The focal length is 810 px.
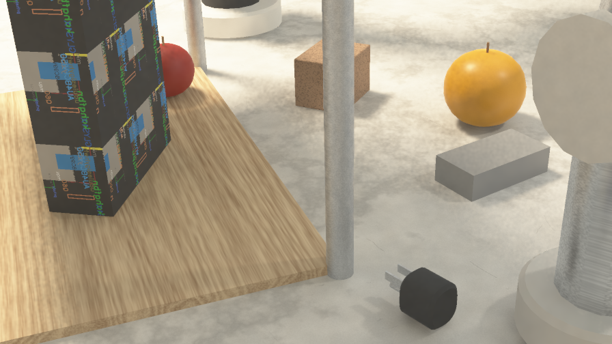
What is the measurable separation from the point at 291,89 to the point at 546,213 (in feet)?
1.164

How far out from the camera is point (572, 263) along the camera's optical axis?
49.6cm

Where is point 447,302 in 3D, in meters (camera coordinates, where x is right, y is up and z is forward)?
(0.093, -0.086, 0.534)

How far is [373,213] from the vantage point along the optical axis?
675mm

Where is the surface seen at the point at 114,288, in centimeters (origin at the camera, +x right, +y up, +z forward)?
(-13.7, -8.3, 57.8)

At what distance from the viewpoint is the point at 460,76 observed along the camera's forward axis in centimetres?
78.4

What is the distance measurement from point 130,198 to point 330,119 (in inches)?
9.27

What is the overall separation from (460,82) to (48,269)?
41.7 cm

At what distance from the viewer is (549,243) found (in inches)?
24.75

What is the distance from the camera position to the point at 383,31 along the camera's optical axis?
109.0cm

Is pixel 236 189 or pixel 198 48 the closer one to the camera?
pixel 236 189

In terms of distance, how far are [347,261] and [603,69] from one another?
0.240m

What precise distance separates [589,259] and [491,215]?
0.185m

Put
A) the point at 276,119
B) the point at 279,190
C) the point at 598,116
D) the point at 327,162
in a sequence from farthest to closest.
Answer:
1. the point at 276,119
2. the point at 279,190
3. the point at 327,162
4. the point at 598,116

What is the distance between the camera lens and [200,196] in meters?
0.691

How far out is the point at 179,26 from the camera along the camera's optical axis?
1131 millimetres

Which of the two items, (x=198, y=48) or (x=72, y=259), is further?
(x=198, y=48)

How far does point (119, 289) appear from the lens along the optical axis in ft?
1.891

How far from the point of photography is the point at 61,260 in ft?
2.005

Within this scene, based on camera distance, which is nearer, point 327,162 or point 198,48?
point 327,162

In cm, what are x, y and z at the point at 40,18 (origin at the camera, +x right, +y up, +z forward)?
(-19.4, 11.2, 59.1)

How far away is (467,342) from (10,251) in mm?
350

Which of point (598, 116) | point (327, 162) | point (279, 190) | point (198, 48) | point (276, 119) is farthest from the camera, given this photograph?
point (198, 48)
